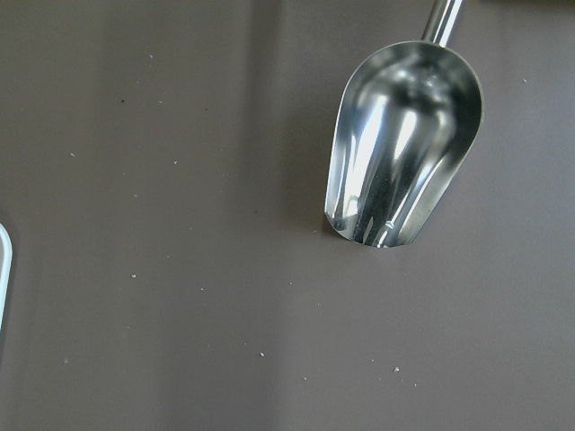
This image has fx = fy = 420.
### Point (561, 34): more than 7 inches from the lens or not?
Yes

### Need depth of point (70, 229) from the camera. (Unit: inches) Number only.
13.1

### need distance point (534, 139) to point (144, 145)
(Unit: inches) Number only.
12.1

### What's the camera depth reading for point (369, 121)? (Unit: inches) Number only.
11.8

